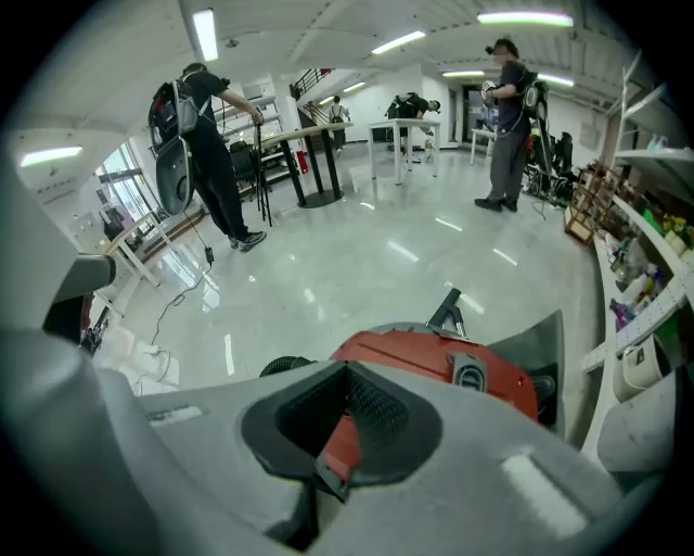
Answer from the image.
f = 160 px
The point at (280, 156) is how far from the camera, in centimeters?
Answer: 310.3cm or so.
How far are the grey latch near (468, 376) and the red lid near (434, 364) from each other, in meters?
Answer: ~0.047m
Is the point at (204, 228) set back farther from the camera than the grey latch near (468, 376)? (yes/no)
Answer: yes
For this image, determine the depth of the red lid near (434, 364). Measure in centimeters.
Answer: The camera is 15.9cm from the red lid near (434, 364).
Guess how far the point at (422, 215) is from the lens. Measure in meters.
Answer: About 1.222m from the camera.
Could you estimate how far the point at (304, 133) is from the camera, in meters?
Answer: The point at (304, 133) sits about 1.088m away.
